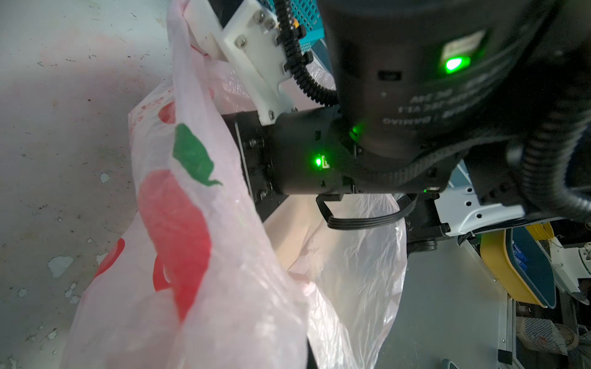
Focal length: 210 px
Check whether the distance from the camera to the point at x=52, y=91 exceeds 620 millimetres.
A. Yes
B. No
B. No
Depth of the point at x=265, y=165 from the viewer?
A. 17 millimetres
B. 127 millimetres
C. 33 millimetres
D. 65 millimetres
B. 127 millimetres
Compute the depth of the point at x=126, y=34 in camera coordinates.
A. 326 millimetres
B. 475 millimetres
A. 326 millimetres
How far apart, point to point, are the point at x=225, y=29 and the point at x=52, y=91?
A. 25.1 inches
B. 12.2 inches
B. 12.2 inches
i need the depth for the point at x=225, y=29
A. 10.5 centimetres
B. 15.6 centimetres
A. 10.5 centimetres
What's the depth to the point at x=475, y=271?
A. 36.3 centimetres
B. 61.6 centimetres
B. 61.6 centimetres
